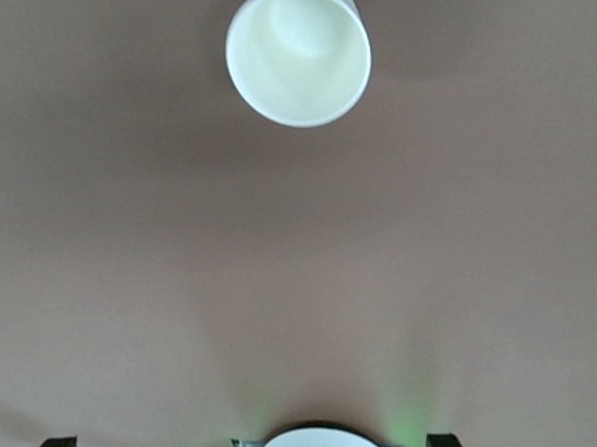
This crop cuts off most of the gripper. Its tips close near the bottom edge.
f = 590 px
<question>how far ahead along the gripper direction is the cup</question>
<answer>roughly 24.0 cm</answer>
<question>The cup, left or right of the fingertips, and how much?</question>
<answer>1.8 cm to the right</answer>
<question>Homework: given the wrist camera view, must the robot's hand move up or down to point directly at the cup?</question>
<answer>up</answer>
